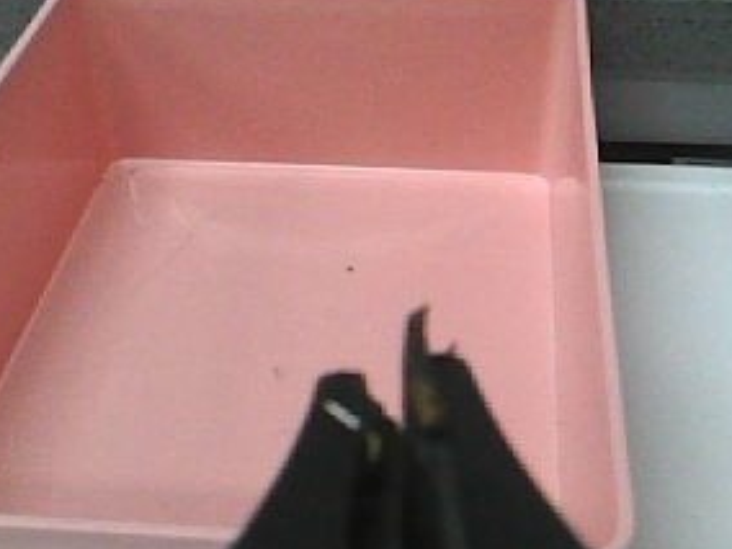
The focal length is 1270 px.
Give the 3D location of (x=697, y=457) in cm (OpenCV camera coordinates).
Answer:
(12.1, 6.6, 47.6)

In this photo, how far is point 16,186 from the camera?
517 mm

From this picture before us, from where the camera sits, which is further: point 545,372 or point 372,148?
point 372,148

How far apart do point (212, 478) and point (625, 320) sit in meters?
0.184

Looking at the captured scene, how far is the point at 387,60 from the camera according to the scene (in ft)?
1.901

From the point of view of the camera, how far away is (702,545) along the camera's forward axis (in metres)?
0.446

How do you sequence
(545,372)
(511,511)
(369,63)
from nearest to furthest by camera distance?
(511,511)
(545,372)
(369,63)

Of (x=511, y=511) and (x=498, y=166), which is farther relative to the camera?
(x=498, y=166)

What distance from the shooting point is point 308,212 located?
592 millimetres

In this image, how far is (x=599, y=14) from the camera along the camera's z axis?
57.8cm

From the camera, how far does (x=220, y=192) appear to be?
60.6 cm

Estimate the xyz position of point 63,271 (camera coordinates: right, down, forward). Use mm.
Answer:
(-132, -2, 560)

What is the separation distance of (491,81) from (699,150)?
0.125 metres

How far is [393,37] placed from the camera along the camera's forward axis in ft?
1.874

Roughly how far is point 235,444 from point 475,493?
1.293ft

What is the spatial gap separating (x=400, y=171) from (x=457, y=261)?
7.5 centimetres

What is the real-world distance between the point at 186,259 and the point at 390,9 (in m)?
0.144

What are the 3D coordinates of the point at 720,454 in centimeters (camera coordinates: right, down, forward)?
(12.9, 6.5, 47.7)

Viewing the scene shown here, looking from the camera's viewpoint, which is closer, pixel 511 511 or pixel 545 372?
pixel 511 511

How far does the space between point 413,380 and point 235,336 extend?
417mm

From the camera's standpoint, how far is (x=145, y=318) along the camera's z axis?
53.5cm

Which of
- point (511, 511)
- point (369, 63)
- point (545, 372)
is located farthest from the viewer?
point (369, 63)

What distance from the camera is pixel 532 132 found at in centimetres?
59.7
